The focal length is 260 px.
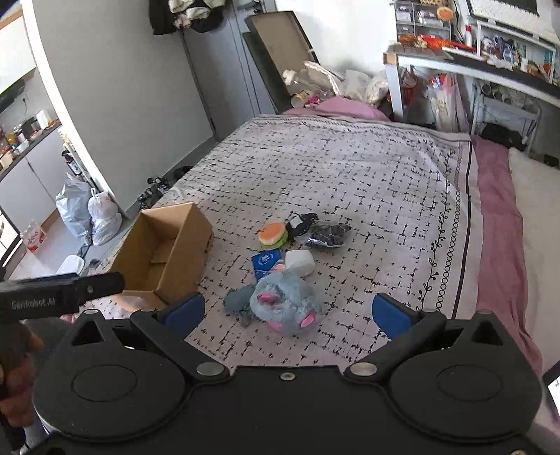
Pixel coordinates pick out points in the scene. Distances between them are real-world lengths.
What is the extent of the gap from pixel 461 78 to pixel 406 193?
805 mm

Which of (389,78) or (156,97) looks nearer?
(389,78)

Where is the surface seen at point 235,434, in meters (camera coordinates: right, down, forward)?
(-0.010, 0.038, 0.037)

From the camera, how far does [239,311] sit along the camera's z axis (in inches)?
15.08

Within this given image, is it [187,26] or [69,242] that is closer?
[187,26]

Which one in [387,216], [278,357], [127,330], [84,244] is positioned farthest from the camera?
[84,244]

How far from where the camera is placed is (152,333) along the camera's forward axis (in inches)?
2.71

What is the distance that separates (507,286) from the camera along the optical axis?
0.293m

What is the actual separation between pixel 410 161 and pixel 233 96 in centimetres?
142.3

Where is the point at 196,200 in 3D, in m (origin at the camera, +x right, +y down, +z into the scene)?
(-0.235, -0.078, 0.648)

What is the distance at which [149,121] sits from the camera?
55.73 inches

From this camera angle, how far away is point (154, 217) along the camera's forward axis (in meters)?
0.510

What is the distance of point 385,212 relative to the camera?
470 millimetres

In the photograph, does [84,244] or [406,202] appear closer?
[406,202]

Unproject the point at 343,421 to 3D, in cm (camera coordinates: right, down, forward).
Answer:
(1.1, 3.7, 4.0)

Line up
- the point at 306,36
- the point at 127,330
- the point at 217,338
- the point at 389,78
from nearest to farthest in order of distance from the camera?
the point at 127,330 → the point at 217,338 → the point at 389,78 → the point at 306,36

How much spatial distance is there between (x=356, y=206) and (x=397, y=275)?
167 mm

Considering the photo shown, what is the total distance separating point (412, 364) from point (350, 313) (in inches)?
12.64

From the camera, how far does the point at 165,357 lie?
0.197 feet

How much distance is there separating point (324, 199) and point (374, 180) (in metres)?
0.121

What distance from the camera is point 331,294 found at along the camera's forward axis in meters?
0.385

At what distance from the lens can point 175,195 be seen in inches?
26.61

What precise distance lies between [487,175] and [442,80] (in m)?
0.567
